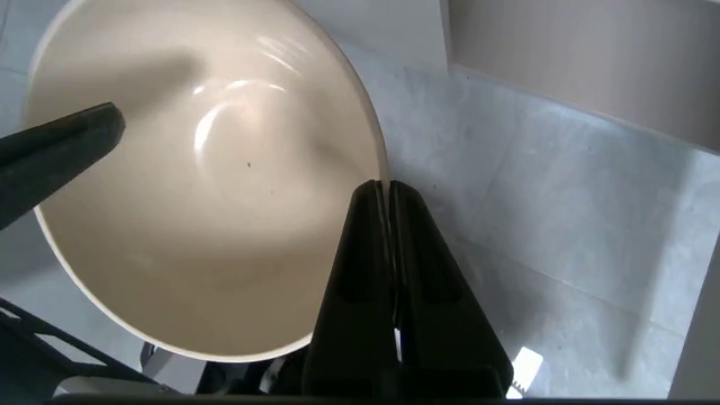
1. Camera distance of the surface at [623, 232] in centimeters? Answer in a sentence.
Seen from the camera, the surface at [623, 232] lies at a depth of 59.2 cm.
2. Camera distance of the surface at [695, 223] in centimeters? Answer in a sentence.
Seen from the camera, the surface at [695, 223] lies at a depth of 56.2 cm.
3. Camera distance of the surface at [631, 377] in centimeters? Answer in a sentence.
Seen from the camera, the surface at [631, 377] lies at a depth of 59.3 cm.
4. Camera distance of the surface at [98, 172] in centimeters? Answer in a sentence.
Seen from the camera, the surface at [98, 172] lies at a depth of 17.9 cm.
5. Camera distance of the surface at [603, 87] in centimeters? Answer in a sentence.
Seen from the camera, the surface at [603, 87] lies at a depth of 49.8 cm.
